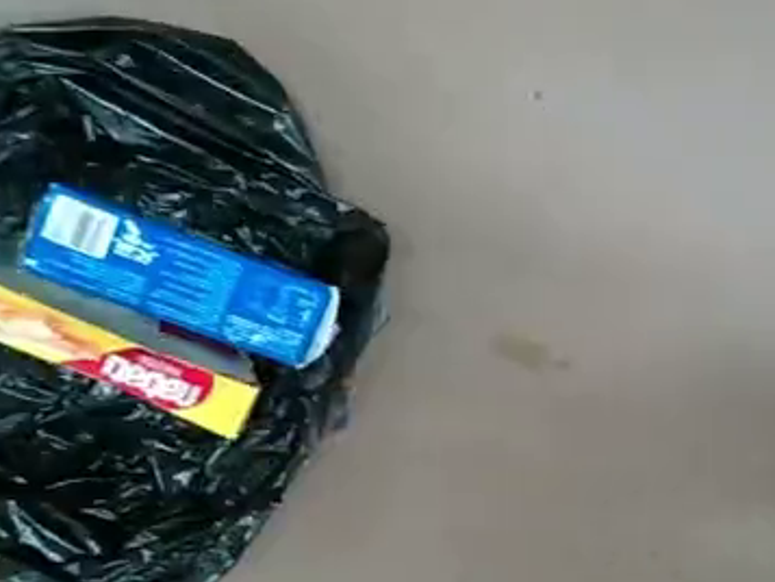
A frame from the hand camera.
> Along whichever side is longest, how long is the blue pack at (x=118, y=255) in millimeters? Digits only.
187
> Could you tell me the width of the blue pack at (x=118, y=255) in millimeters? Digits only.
55
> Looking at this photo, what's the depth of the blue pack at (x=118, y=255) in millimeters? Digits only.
484
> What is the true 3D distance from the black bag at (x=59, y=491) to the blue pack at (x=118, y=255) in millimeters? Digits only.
194
